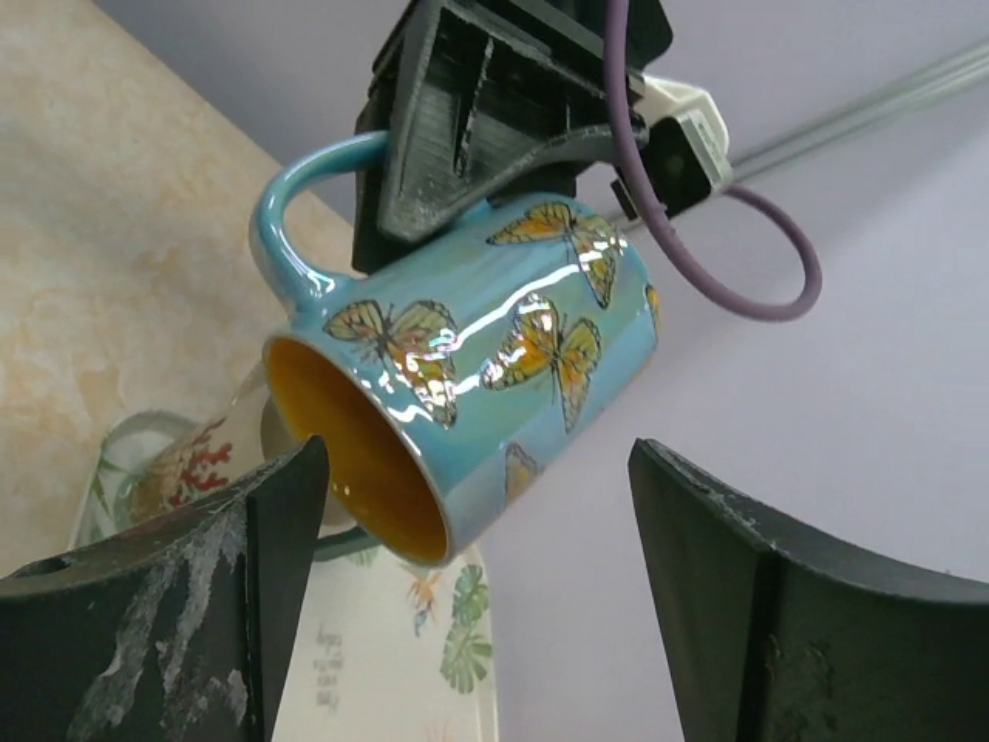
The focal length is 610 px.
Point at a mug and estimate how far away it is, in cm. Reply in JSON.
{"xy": [444, 371], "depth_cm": 15.7}
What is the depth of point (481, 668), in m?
0.64
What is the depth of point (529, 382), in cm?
17.0
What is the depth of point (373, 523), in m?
0.19
